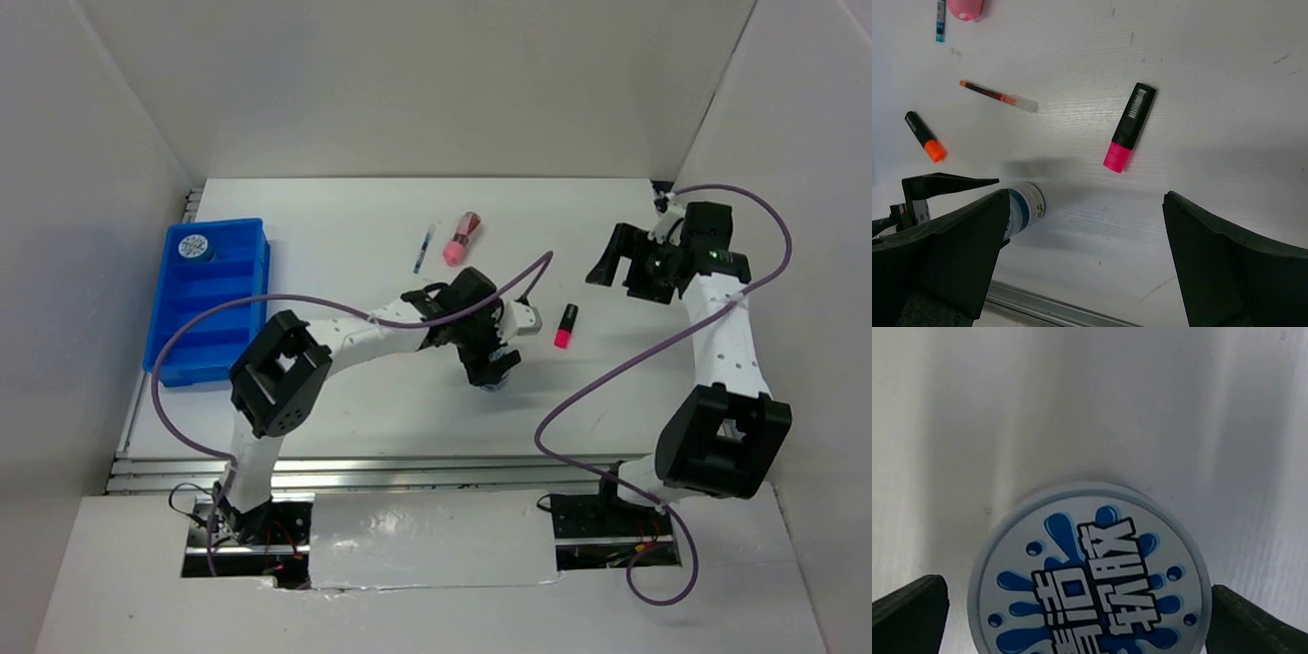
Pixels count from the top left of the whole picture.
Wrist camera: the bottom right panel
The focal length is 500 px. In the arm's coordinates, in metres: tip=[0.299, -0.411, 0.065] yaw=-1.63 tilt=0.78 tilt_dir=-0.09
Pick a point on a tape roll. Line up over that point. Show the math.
Tape roll: pixel (1088, 617)
Going straight down, the gripper lands at: (1071, 592)
Error right in the picture ≈ 0.005 m
Error up in the picture ≈ -0.004 m
Picture right, in the arm's axes = (cos(yaw), sin(yaw)) = (cos(-1.63), sin(-1.63)) = (-0.059, -0.998)
Picture up, in the arm's axes = (-sin(yaw), cos(yaw)) = (0.998, -0.059)
Move = error right × picture right + error up × picture up = 0.005 × (-0.059, -0.998) + (-0.004) × (0.998, -0.059) = (-0.004, -0.005) m
Goal = tip + move = (0.299, -0.411) + (-0.004, -0.005) = (0.295, -0.416) m
Distance to move = √((-0.004)² + (-0.005)²) = 0.006 m
Lined up before moving (within 0.02 m)? 0.006 < 0.02, so yes
